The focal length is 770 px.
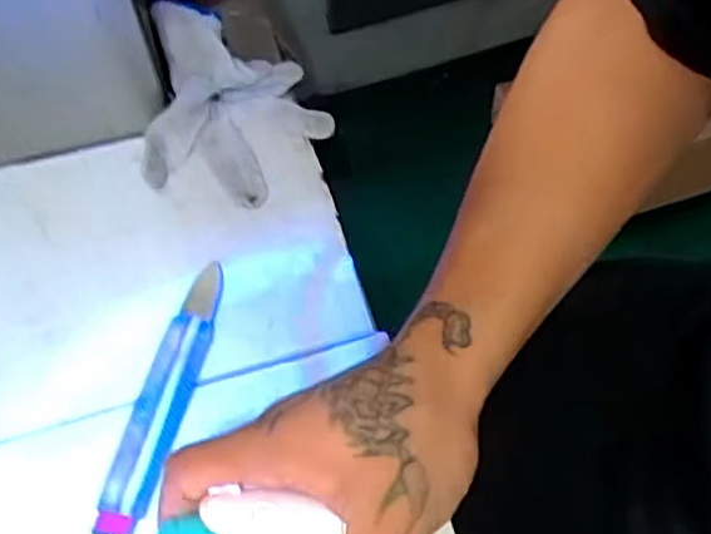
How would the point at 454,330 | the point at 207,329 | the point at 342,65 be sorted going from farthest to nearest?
the point at 342,65
the point at 207,329
the point at 454,330

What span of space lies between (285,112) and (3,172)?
0.633ft

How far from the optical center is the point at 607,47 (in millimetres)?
345

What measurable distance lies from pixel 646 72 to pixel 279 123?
25.9 centimetres

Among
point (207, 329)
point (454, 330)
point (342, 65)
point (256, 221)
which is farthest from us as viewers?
point (342, 65)

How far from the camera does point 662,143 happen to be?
347 millimetres

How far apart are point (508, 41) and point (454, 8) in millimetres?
156

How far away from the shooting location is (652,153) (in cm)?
34.8

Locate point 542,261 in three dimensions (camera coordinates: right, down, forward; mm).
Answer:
(84, -2, 347)

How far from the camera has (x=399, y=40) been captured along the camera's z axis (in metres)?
1.369

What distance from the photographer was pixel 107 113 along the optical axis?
1.690ft

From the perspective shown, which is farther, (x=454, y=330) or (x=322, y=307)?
(x=322, y=307)

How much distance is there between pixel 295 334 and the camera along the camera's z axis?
17.72 inches

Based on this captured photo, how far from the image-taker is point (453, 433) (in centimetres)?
30.3

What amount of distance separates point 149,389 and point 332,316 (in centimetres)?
11.3

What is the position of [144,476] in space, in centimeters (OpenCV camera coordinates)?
(-10.8, 10.8, 38.9)

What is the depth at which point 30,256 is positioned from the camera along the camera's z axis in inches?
18.63

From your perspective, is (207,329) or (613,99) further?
(207,329)

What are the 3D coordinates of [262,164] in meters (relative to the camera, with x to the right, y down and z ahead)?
(-0.061, -0.067, 0.509)

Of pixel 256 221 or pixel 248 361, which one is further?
pixel 256 221

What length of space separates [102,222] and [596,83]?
1.017ft

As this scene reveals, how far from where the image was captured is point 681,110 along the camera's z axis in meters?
0.346

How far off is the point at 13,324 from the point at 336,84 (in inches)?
40.34
